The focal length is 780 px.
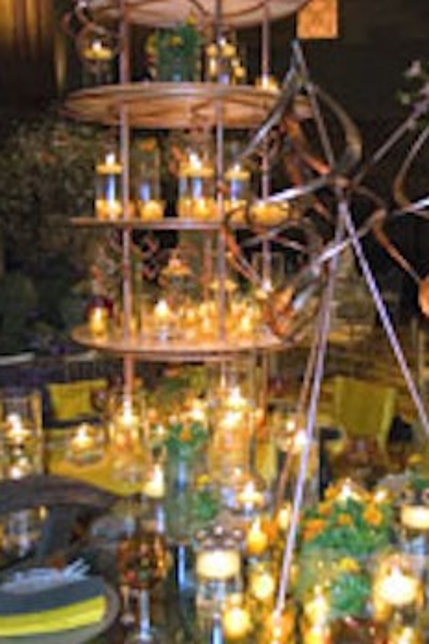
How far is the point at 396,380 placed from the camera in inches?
285

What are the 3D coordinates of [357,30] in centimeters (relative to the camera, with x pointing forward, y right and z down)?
(1101, 205, -417)

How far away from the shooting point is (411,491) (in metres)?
2.01

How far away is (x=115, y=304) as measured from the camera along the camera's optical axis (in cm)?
314

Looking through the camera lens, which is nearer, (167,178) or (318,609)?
(318,609)

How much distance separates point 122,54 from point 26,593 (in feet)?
5.55

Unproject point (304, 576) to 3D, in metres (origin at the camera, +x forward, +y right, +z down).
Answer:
(1.73, 0.20, 0.56)

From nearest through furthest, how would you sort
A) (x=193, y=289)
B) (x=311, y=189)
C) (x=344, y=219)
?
1. (x=311, y=189)
2. (x=344, y=219)
3. (x=193, y=289)

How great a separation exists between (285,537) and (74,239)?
530cm

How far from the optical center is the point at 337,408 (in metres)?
4.09

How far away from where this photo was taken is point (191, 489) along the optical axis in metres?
2.19

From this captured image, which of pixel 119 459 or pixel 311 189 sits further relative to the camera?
pixel 119 459

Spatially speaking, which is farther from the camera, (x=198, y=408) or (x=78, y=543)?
(x=198, y=408)

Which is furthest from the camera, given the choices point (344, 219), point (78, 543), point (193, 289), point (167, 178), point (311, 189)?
point (167, 178)

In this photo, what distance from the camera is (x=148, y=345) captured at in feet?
8.21

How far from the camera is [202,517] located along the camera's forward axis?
2.01 metres

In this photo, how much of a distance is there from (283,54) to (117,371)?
7644 millimetres

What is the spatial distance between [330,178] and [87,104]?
4.36 feet

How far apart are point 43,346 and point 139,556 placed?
382 cm

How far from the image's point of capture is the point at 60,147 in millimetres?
6586

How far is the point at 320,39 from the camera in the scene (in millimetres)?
11362

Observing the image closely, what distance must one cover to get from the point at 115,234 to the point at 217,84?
978mm

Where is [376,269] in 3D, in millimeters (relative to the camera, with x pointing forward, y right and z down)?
(11646, 2447, -797)
